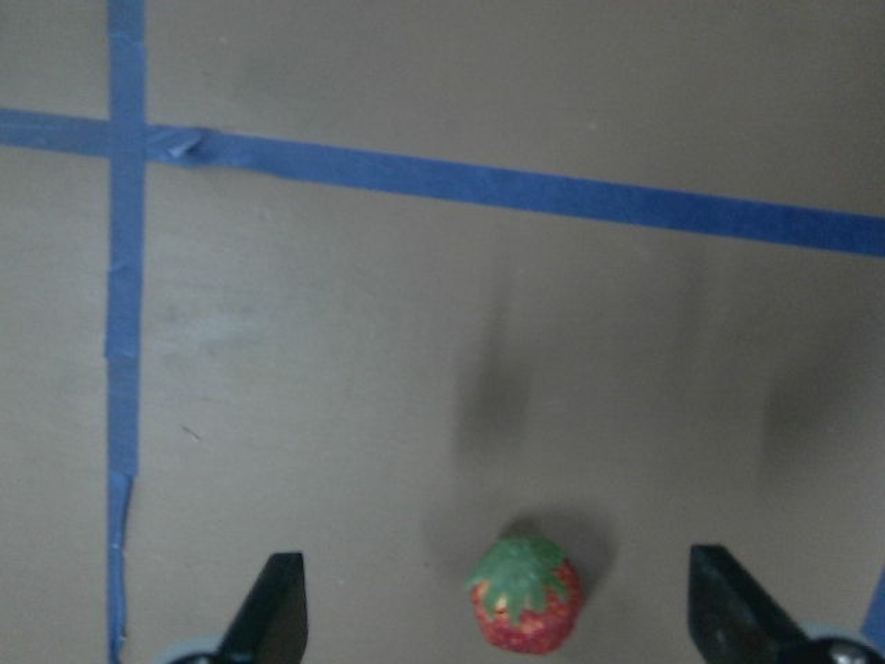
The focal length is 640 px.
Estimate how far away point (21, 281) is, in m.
0.19
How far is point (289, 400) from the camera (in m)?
0.19
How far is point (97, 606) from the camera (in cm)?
21.6
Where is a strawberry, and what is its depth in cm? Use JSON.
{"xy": [523, 587], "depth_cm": 17.2}
